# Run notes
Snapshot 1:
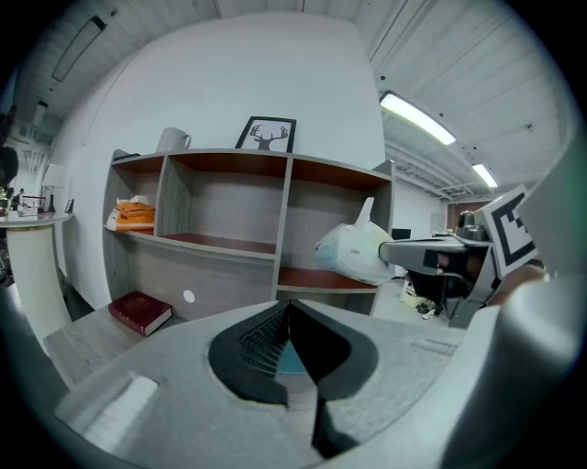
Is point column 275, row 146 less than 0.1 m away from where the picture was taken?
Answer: no
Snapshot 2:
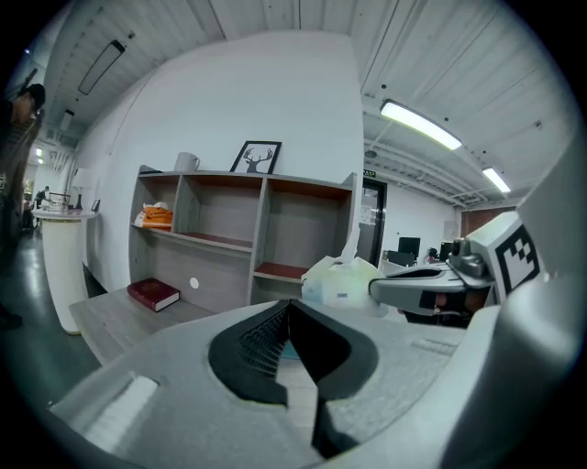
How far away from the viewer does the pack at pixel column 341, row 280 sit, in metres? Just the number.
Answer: 0.150
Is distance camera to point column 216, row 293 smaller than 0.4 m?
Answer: no
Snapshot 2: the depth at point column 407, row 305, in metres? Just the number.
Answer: 0.106
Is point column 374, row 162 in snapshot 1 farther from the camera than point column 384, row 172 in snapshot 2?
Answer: no
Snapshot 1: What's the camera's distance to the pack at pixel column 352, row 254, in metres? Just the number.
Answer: 0.167
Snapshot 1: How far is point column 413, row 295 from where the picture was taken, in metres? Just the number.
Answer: 1.834
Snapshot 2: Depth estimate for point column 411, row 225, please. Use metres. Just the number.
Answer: 2.976
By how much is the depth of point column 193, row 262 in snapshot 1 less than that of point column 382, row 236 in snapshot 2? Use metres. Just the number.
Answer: 2.624
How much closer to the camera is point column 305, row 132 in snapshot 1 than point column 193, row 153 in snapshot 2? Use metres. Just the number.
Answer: 0.121
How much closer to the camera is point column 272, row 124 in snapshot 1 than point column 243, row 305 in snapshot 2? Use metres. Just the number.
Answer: 0.139
